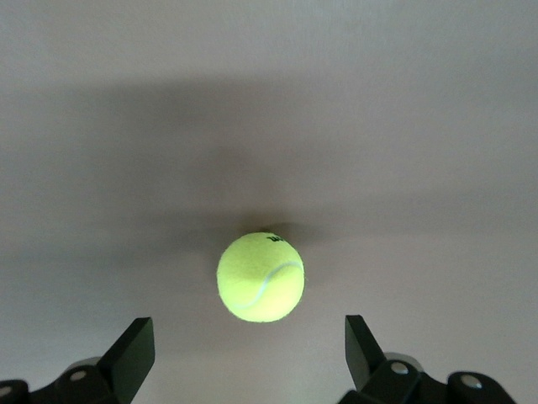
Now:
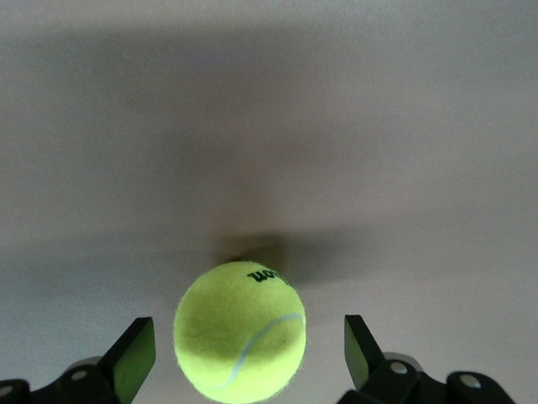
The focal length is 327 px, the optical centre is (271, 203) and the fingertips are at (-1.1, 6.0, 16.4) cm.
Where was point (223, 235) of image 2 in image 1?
[244, 214]
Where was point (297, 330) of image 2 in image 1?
[298, 272]
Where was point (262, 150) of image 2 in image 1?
[274, 157]
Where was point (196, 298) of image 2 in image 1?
[233, 250]
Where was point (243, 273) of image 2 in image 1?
[263, 237]
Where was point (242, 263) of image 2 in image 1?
[261, 233]
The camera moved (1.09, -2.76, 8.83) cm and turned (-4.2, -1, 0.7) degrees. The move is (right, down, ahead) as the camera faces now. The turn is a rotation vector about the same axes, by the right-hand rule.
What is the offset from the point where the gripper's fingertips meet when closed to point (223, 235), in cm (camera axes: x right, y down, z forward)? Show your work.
Same point in image 1: (244, 214)
Lens distortion: small
With the camera's turn undone = (244, 214) rotated by (4.2, 1, -0.7) degrees = (250, 190)
Shift in y = 190 - 235 = -45 px
Pixels from centre = 190 - 203 = -13 px
Depth = (focal length · move down - pixels from centre · move ahead) / shift = (327 · (-2.76) - (-13) · 8.83) / (-45) = (-902.52 - (-114.79)) / (-45) = -787.73 / (-45) = 17.5 cm
Right of the camera = (x - centre x) · depth / focal length = (223 - 271) · 17.5 / 327 = -2.6 cm
Down from the camera = (y - centre y) · depth / focal length = (235 - 203) · 17.5 / 327 = 1.7 cm
From the fingertips = (right, down, depth) - fingertips = (-2.6, 1.7, 17.5) - (-1.1, 6.0, 16.4) = (-1.5, -4.3, 1.1) cm
Would closing now pinch that exact spot? no
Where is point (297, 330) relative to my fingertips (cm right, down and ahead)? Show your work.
Same point in image 1: (298, 272)
Lens distortion: small
With the camera's turn undone = (298, 272) rotated by (4.2, 1, -0.7) degrees = (304, 247)
Shift in y = 247 - 330 = -83 px
Pixels from centre = 247 - 203 = 44 px
Depth = (focal length · move down - pixels from centre · move ahead) / shift = (327 · (-2.76) - 44 · 8.83) / (-83) = (-902.52 - 388.52) / (-83) = -1291.04 / (-83) = 15.6 cm
Right of the camera = (x - centre x) · depth / focal length = (297 - 271) · 15.6 / 327 = 1.2 cm
Down from the camera = (y - centre y) · depth / focal length = (330 - 203) · 15.6 / 327 = 6.1 cm
From the fingertips = (right, down, depth) - fingertips = (1.2, 6.1, 15.6) - (-1.1, 6.0, 16.4) = (2.3, 0.1, -0.8) cm
Would closing now pinch that exact spot? maybe
